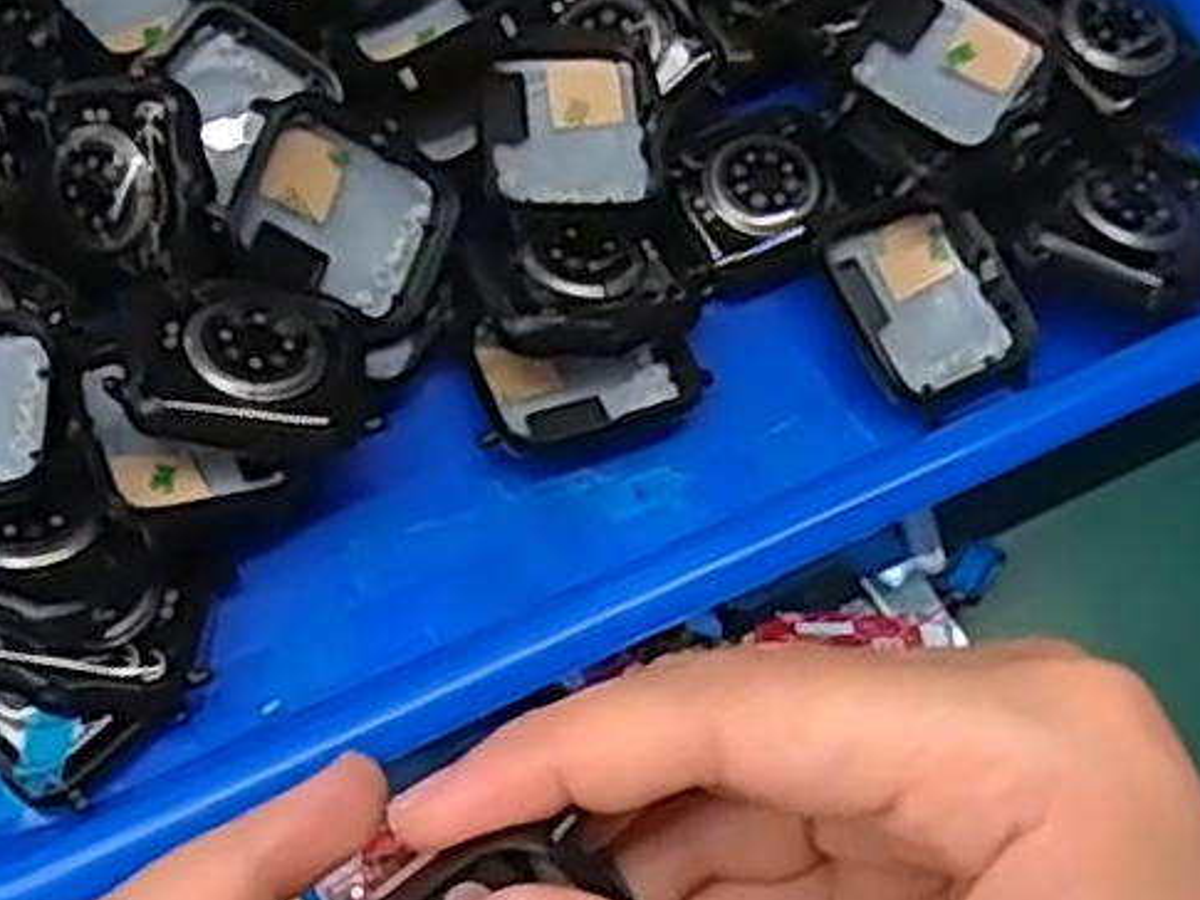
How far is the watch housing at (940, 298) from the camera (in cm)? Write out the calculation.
Opposite edges: (881, 222), (969, 398)
Real size: about 4.0 cm
Size in the image = sqrt((969 - 881)^2 + (398 - 222)^2) = 197 px
Focal length: about 1550 px
Distance = focal length * real size / size in the image = 1550 * 4.0 / 197 = 31.5 cm
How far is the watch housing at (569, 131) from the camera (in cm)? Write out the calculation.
Opposite edges: (480, 127), (654, 128)
Real size: about 3.5 cm
Size in the image = sqrt((654 - 480)^2 + (128 - 127)^2) = 174 px
Distance = focal length * real size / size in the image = 1550 * 3.5 / 174 = 31.2 cm
